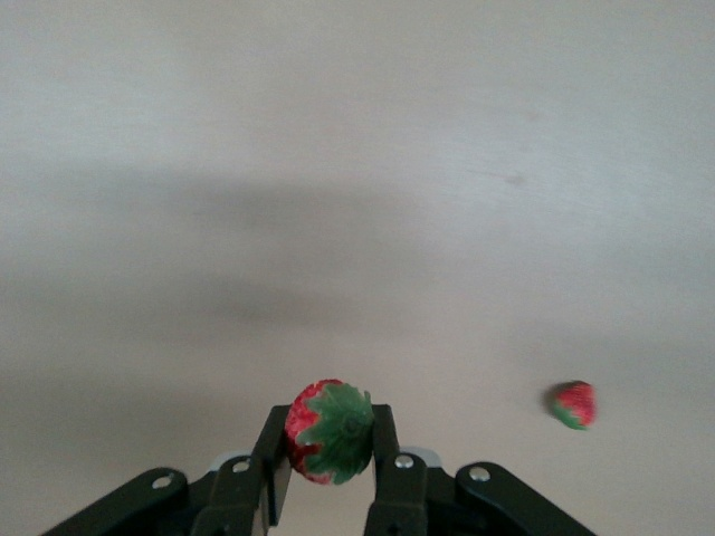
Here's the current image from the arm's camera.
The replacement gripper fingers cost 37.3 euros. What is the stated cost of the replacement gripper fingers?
The stated cost is 37.3 euros.
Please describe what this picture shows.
A black two-fingered gripper holds a red strawberry with a green top above a plain pale surface, on which another strawberry lies to the right.
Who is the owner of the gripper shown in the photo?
The photo cannot tell.
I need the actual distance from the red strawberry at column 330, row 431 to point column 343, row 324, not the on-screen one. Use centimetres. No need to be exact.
22
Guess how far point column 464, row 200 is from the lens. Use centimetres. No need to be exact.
33
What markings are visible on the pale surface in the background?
The surface is mostly plain, with blurred darker grey patches and a small faint smudge.
